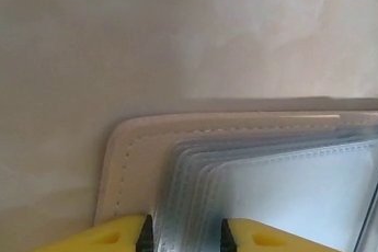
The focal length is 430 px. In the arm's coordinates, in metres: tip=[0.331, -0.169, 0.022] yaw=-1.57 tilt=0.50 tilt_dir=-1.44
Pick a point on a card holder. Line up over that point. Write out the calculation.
Card holder: pixel (128, 164)
Going straight down, the gripper lands at: (172, 217)
Offset right in the image ≈ -0.010 m
Offset up in the image ≈ 0.017 m
Image right, in the arm's axes = (cos(yaw), sin(yaw)) = (cos(-1.57), sin(-1.57)) = (0.001, -1.000)
Image up, in the arm's axes = (-sin(yaw), cos(yaw)) = (1.000, 0.001)
Move = offset right * image right + offset up * image up = -0.010 * (0.001, -1.000) + 0.017 * (1.000, 0.001) = (0.017, 0.010) m
New position = tip + move = (0.331, -0.169) + (0.017, 0.010) = (0.348, -0.159) m
Distance to move = sqrt(0.017^2 + 0.010^2) = 0.01972 m
Lined up already (within 0.02 m)? 0.01972 < 0.02, so yes
